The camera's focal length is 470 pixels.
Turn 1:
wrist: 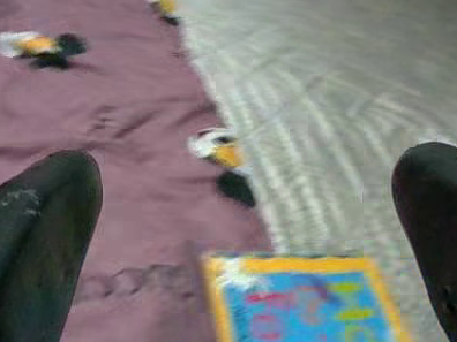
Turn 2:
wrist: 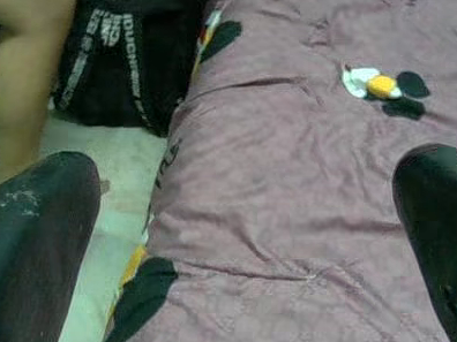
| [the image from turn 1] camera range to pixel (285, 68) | 84.2 centimetres |
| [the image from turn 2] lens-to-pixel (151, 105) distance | 113.0 centimetres |
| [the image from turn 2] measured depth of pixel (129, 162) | 110.7 centimetres |
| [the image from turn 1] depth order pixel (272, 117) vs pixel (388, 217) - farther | Pixel (272, 117) |
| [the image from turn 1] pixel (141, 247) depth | 38.0 centimetres |
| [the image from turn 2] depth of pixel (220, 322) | 41.3 centimetres |
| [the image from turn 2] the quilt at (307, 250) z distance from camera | 46.2 centimetres |
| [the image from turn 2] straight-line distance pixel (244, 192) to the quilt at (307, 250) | 9.4 centimetres |
